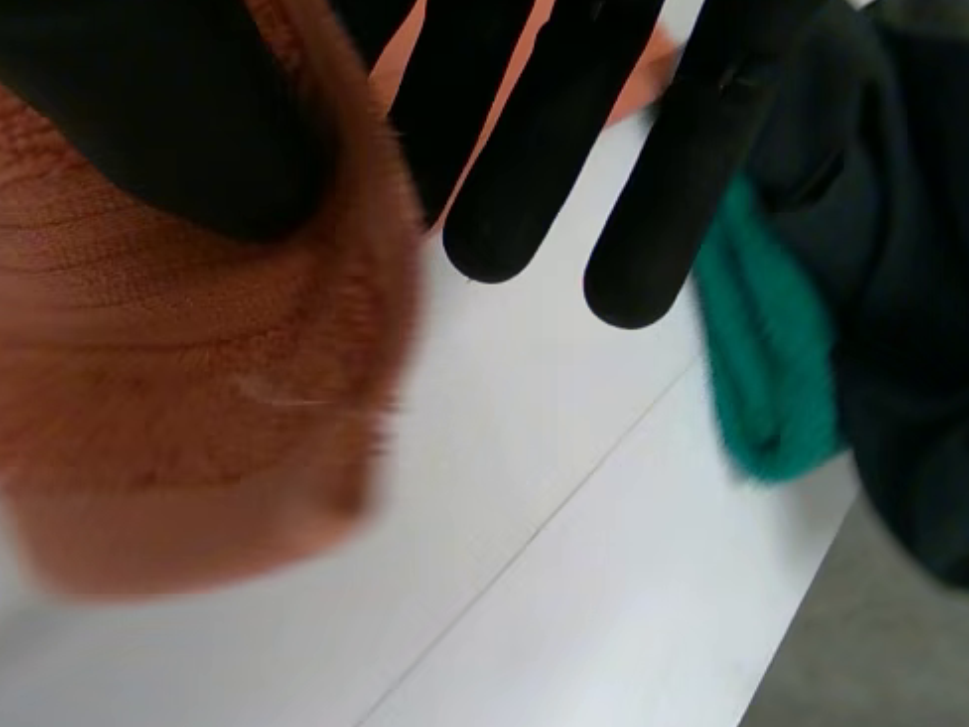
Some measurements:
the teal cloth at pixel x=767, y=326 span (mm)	121
